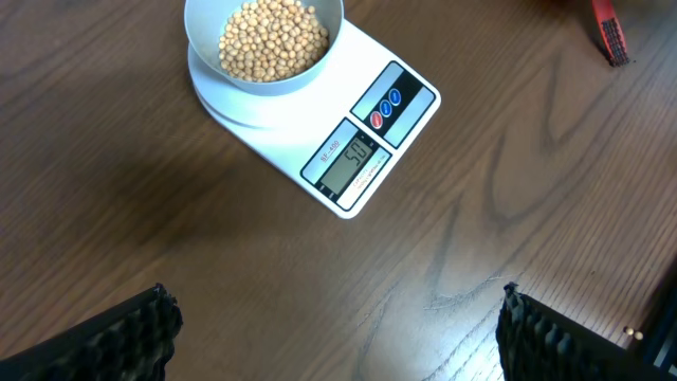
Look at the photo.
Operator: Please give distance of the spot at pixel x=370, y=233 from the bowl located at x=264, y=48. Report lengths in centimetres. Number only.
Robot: 18.5
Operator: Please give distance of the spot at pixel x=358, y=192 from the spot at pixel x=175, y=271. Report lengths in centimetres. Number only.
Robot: 17.5
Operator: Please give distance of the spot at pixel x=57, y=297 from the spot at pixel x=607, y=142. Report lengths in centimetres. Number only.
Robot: 53.1
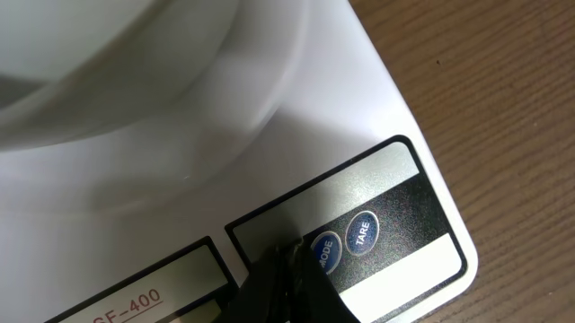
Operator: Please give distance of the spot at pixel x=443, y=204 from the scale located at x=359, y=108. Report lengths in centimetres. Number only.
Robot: 4.4
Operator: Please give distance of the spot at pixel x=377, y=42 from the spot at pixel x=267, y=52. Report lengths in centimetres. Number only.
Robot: 5.4
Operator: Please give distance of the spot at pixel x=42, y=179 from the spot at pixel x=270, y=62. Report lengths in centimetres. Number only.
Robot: 8.1
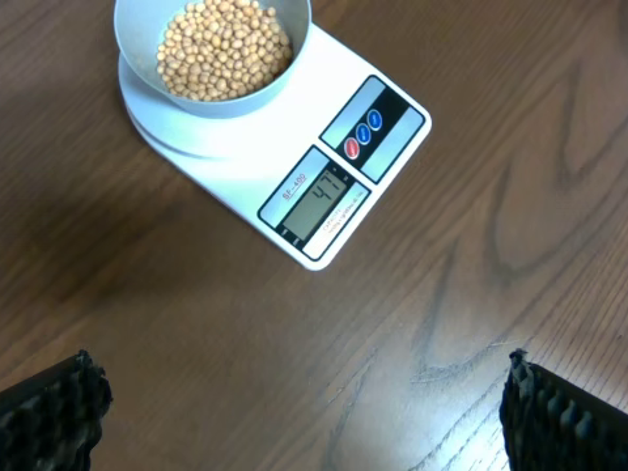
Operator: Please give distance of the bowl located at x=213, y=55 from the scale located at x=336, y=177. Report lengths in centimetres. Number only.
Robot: 11.9
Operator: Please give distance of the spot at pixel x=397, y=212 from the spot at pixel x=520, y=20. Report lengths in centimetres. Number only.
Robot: 20.7
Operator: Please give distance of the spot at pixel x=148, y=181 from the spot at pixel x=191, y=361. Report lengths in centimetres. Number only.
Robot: 13.8
